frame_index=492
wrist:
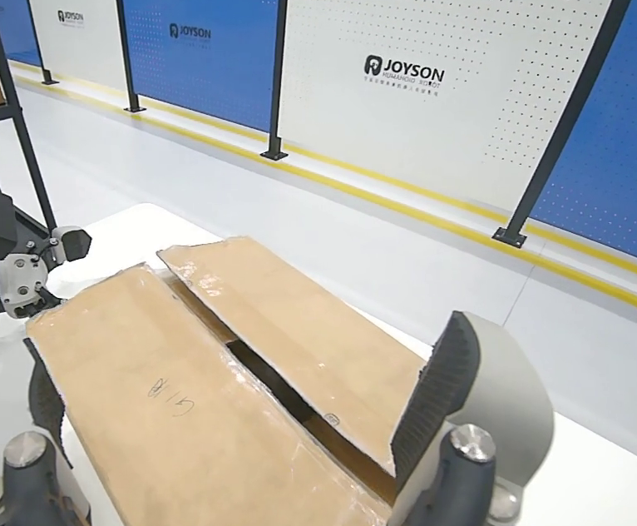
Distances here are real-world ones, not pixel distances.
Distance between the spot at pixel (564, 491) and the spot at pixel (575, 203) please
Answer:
Approximately 6.2 ft.
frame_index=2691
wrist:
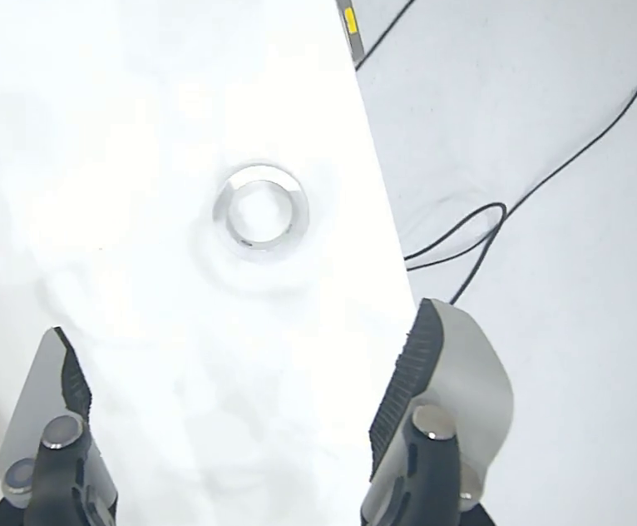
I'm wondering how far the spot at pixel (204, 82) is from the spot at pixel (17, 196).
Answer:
Approximately 0.4 ft.
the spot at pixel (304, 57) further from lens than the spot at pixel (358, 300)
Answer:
No.
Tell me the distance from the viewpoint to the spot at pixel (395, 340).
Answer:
Approximately 0.9 ft.
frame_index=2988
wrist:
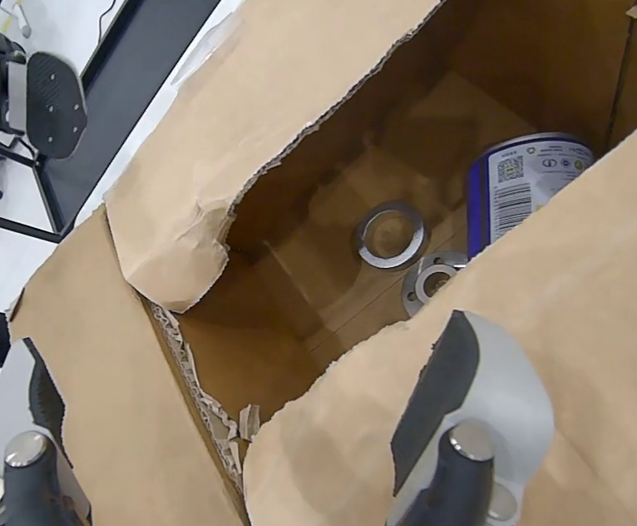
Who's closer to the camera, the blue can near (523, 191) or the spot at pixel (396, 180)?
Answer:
The blue can near (523, 191).
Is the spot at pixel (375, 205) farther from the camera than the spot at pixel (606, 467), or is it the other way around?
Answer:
The spot at pixel (375, 205).
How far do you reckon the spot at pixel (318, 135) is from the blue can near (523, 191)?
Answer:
Approximately 0.5 ft.
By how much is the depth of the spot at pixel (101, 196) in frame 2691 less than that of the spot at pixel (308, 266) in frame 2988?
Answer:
0.5 ft.
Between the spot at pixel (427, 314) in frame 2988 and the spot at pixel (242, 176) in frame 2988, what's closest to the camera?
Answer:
The spot at pixel (427, 314) in frame 2988.
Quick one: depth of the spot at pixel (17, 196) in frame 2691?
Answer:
Approximately 0.7 ft.
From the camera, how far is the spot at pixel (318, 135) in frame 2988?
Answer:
Approximately 1.1 ft.
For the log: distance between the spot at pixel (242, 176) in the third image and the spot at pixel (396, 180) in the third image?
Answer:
Approximately 0.6 ft.
